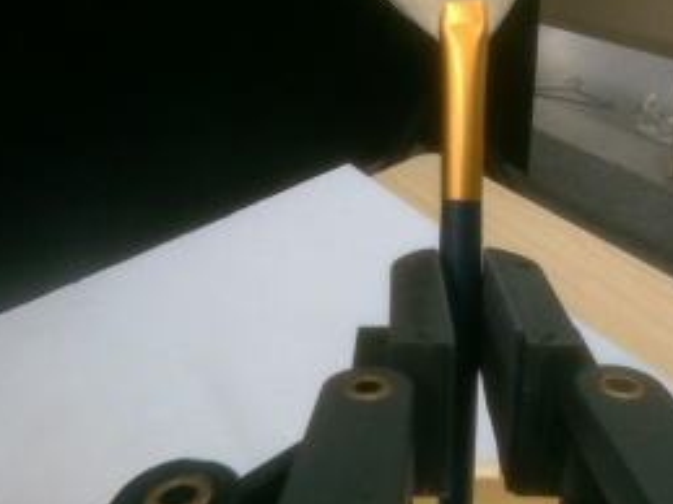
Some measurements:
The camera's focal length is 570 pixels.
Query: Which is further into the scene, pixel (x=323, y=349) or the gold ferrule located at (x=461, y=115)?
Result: pixel (x=323, y=349)
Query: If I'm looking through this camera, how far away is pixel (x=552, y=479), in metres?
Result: 0.074 metres
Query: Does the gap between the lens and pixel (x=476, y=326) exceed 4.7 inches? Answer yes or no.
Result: no
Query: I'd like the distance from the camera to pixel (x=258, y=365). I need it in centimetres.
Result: 35.6 centimetres
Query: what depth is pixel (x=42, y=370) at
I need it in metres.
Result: 0.385 metres
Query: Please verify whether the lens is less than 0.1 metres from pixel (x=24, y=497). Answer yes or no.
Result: no
